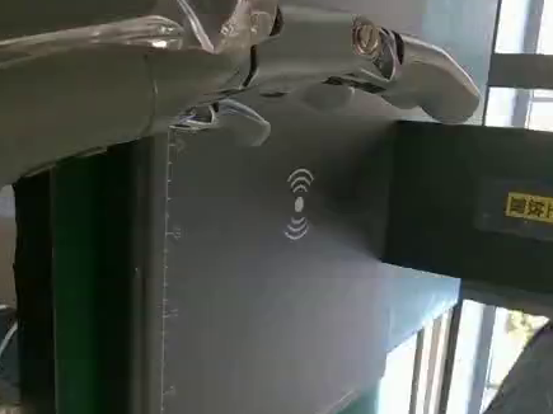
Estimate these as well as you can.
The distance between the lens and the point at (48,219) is 11.8 inches.
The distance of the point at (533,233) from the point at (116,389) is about 13.8 inches.
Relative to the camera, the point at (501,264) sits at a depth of 18.4 inches.
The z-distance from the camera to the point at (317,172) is 17.3 inches.
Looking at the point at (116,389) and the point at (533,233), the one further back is the point at (533,233).
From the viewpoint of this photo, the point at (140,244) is 12.0 inches away.
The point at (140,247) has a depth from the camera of 12.0 inches.
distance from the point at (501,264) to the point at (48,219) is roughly 14.3 inches
